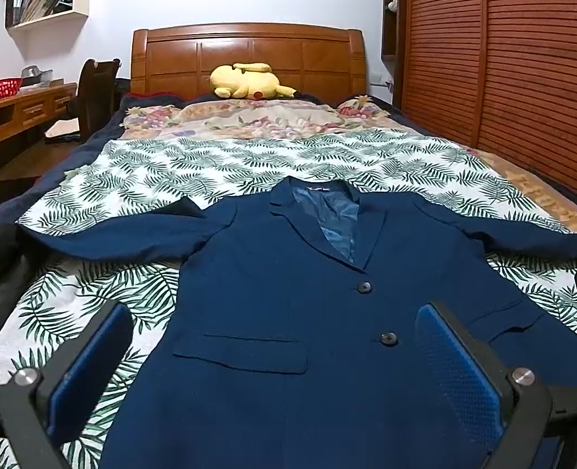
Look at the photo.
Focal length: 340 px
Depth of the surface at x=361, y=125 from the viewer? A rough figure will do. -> Depth: 148cm.
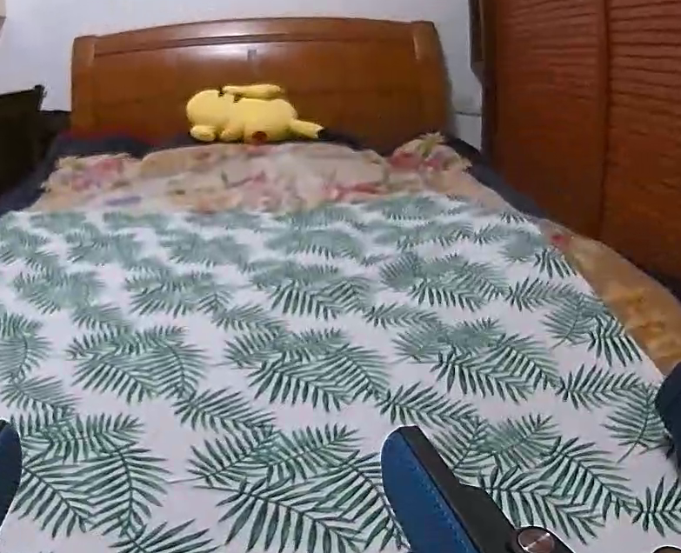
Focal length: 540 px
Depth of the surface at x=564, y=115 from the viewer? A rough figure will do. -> Depth: 126cm.
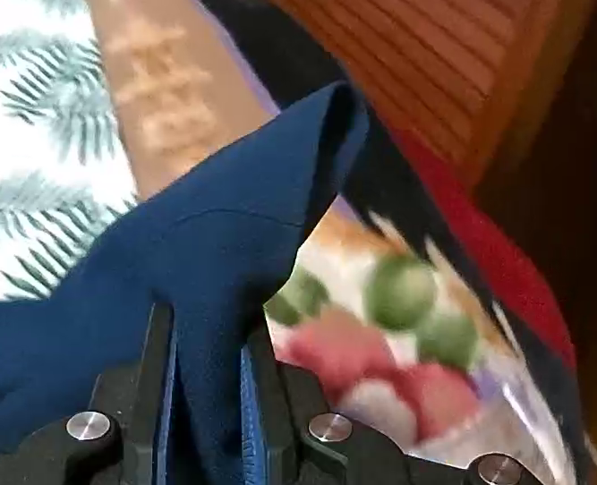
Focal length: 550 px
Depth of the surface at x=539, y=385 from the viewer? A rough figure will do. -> Depth: 35cm.
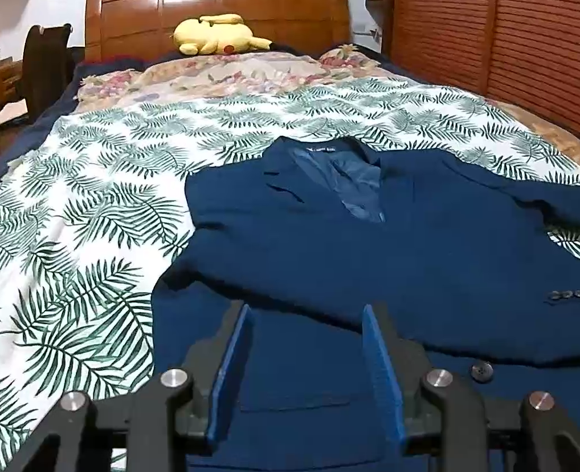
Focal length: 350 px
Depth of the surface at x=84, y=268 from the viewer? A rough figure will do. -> Depth: 33cm.
